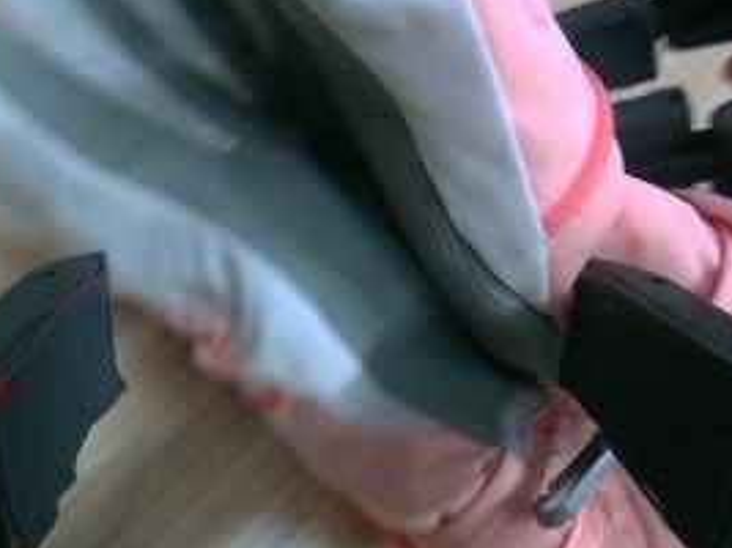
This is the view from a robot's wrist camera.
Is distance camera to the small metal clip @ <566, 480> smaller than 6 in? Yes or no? yes
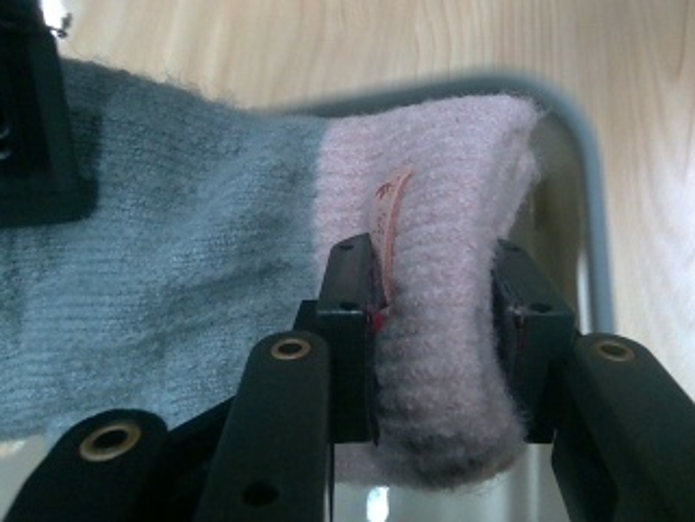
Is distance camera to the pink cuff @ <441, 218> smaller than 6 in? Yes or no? yes
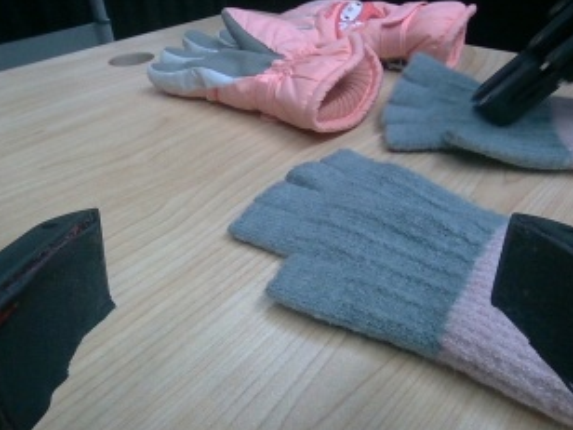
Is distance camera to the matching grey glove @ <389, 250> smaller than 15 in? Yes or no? yes
